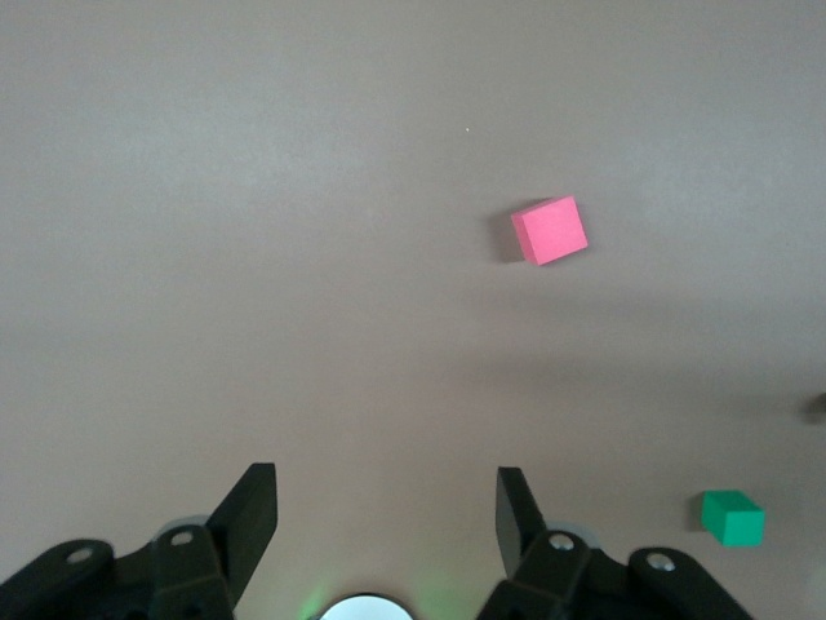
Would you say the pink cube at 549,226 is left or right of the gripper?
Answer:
right
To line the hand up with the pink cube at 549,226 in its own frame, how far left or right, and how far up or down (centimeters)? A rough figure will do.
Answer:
right 15 centimeters; up 13 centimeters
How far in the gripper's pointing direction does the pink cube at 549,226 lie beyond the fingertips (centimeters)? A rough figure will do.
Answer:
around 40 centimeters
